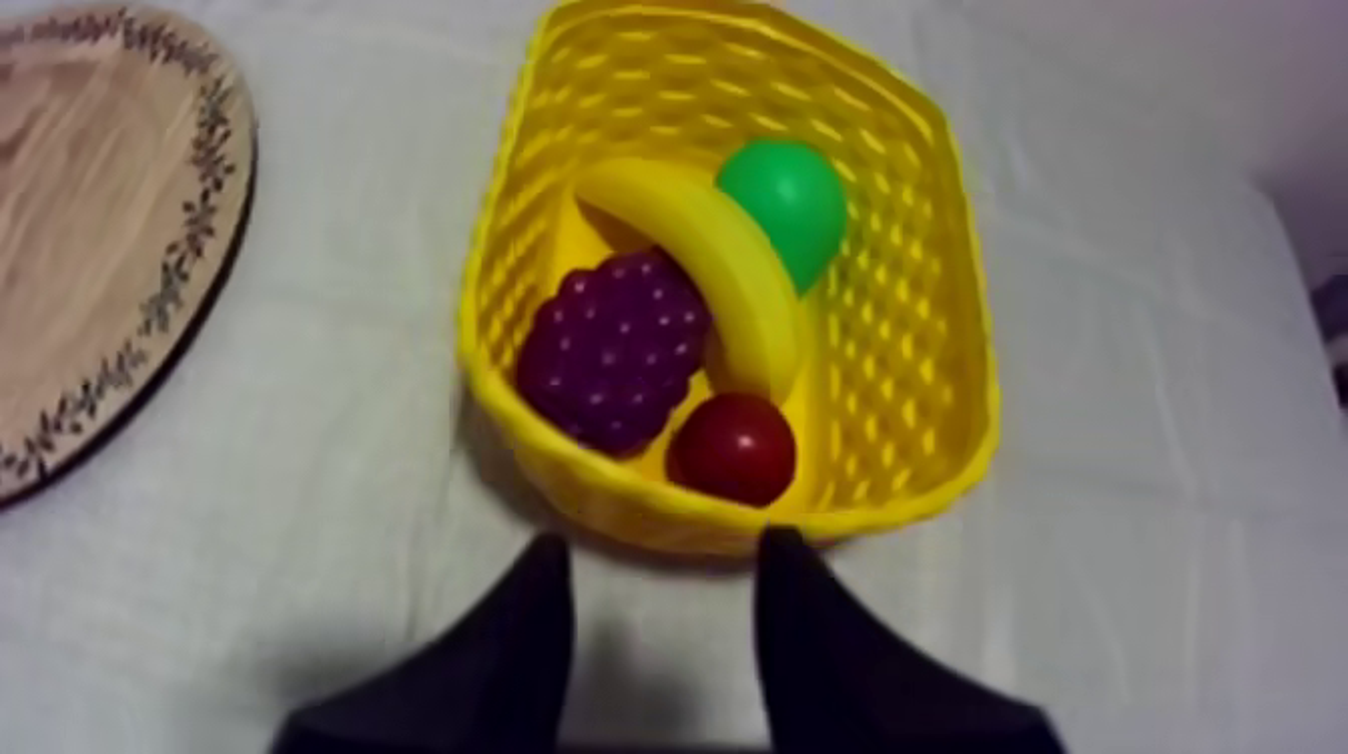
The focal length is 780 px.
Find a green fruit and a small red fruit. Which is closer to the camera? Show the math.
Green fruit: at (783, 199), depth ≈ 32.4 cm
Small red fruit: at (733, 448), depth ≈ 29.0 cm
Depths: 29.0 < 32.4
Answer: small red fruit
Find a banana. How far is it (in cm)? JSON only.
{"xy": [709, 259], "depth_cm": 30.7}
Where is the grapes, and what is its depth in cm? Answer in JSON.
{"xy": [614, 345], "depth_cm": 28.8}
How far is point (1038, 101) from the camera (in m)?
0.53
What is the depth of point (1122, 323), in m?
0.45
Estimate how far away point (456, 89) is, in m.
0.37
